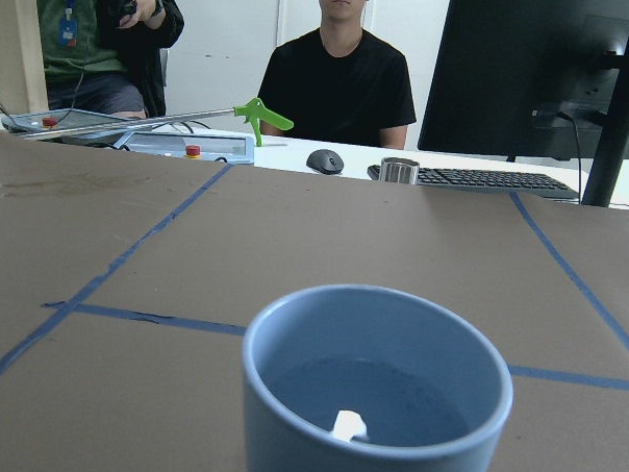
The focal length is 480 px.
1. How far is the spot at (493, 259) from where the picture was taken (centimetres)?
Somewhere near 47.3 cm.
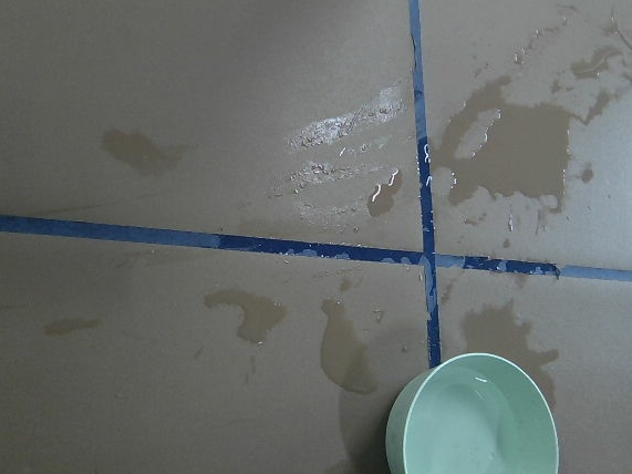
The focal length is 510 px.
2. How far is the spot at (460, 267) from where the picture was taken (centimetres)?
Somewhere near 40.2 cm.
